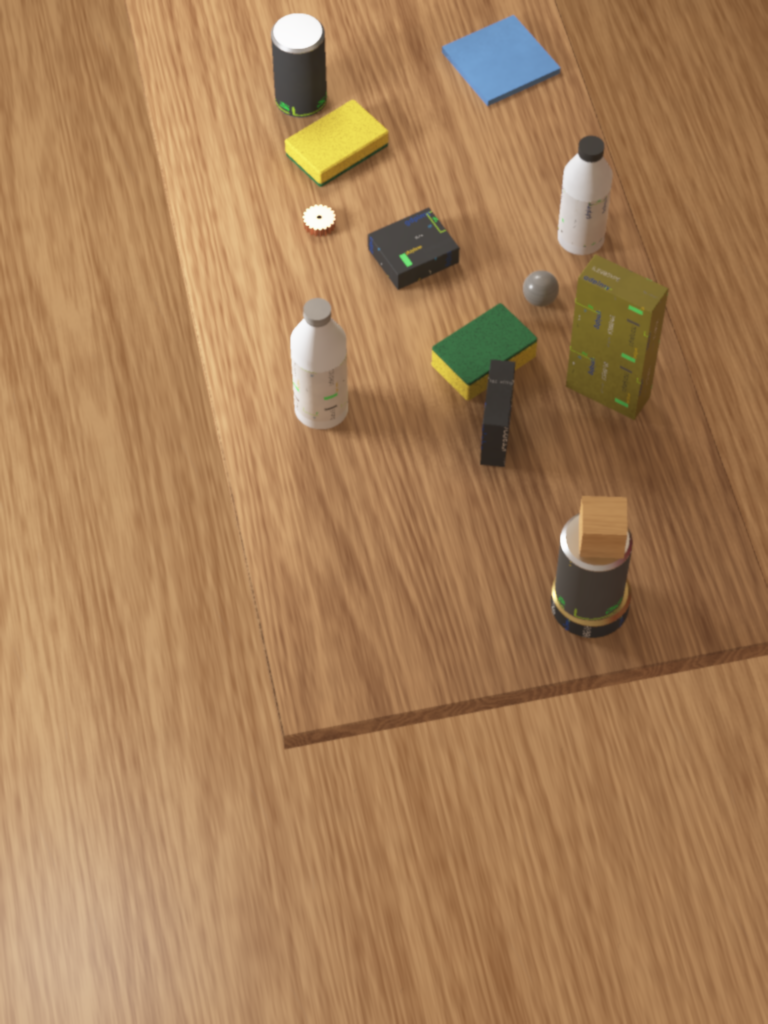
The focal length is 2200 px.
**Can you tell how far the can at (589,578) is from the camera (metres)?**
about 2.26 meters

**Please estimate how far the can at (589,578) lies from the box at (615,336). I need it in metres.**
about 0.31 meters

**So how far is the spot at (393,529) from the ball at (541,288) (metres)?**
about 0.36 meters

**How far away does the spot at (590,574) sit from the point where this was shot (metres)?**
about 2.25 meters

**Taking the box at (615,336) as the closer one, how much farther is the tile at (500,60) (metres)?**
about 0.39 meters

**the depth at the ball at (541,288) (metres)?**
about 2.57 meters

